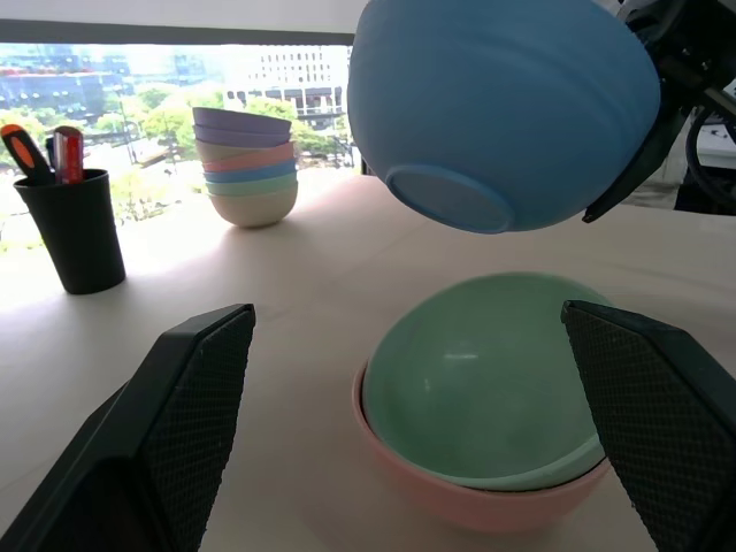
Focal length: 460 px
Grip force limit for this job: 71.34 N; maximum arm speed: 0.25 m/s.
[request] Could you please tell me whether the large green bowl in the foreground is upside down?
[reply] No, it isn't.
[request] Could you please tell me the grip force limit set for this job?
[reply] The grip force limit is 71.34 N.
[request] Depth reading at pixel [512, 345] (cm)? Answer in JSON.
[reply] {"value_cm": 25.8}
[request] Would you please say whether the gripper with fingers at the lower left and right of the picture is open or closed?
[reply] The gripper is open.
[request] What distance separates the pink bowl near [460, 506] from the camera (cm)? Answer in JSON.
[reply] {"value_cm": 17.5}
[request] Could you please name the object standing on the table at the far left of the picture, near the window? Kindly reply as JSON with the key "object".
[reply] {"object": "black cup holding pens or tools"}
